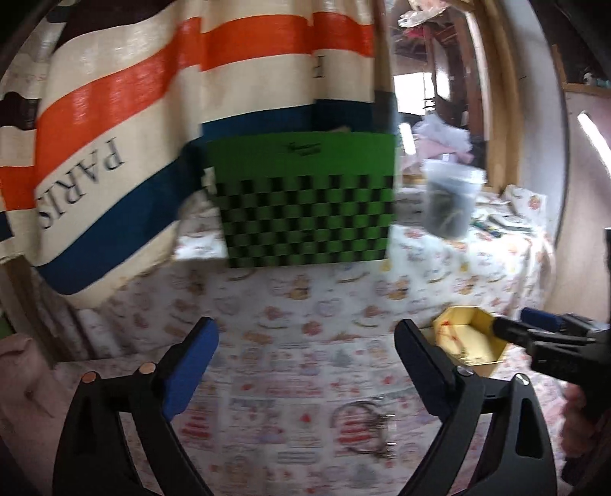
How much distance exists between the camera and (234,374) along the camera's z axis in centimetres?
26.5

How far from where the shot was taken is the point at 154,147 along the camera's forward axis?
20.2cm

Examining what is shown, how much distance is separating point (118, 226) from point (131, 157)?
0.08m

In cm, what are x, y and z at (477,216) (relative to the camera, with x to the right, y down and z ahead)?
(32.8, -7.2, 35.1)

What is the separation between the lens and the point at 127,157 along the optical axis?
0.18 m

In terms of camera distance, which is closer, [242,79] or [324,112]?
[242,79]

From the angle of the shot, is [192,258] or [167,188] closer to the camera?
[167,188]

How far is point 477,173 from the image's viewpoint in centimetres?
24.0

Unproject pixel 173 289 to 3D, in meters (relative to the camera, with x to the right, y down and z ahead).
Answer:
(-0.171, 0.045, 0.271)

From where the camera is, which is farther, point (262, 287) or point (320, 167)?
point (262, 287)

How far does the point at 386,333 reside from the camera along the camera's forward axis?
1.066 feet

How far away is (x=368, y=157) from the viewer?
0.628 feet

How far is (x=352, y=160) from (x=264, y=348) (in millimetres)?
263

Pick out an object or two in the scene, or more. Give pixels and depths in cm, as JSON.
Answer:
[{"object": "striped cloth", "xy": [153, 115], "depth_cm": 18.4}]

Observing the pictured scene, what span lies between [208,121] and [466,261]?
1.305 feet

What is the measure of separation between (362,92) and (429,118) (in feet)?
0.75

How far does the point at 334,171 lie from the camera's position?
196mm

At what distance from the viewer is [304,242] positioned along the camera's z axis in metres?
0.23
